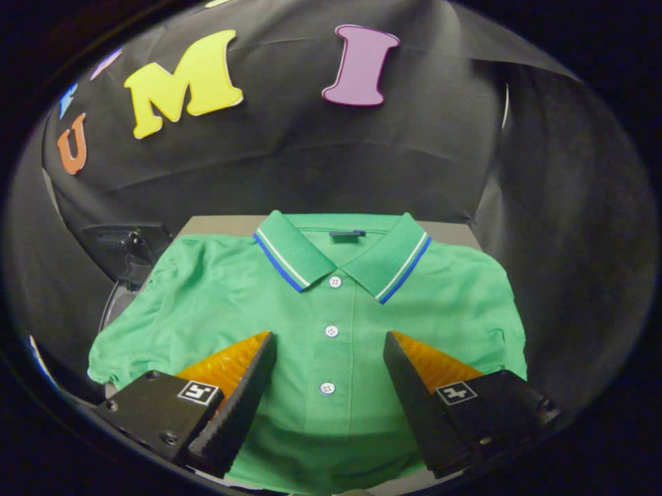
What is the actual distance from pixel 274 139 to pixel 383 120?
0.264m

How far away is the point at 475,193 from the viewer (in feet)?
1.576

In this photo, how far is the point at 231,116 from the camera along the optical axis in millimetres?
392

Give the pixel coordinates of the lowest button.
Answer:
(327, 388)

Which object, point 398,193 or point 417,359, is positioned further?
point 398,193

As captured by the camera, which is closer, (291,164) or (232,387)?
(232,387)

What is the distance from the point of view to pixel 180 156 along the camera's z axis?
45.4 cm

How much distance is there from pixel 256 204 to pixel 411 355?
62.9cm

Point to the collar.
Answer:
(342,258)

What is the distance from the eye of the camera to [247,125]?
16.71 inches

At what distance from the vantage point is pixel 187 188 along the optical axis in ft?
1.804

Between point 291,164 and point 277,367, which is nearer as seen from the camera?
point 277,367

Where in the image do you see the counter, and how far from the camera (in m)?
(217, 226), 0.239 m

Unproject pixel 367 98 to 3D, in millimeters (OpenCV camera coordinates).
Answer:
(80, -379, 376)

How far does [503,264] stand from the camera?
0.415m

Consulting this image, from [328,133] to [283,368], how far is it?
526 mm

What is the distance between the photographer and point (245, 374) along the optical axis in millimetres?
83

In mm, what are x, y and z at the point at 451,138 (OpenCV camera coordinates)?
(277, -293, 395)

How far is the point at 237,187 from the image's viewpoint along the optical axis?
573mm

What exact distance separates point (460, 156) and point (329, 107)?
0.331 metres

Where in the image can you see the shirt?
[327, 324]
